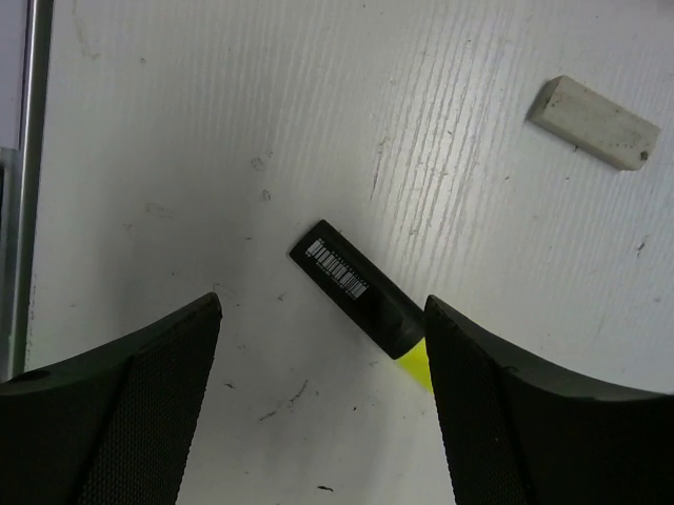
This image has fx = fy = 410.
the metal rail seen at [37, 158] offset from gripper (L/R) - left by 5.4 in
the metal rail seen at [37, 158] depth along approach from the gripper tips - 3.0 in
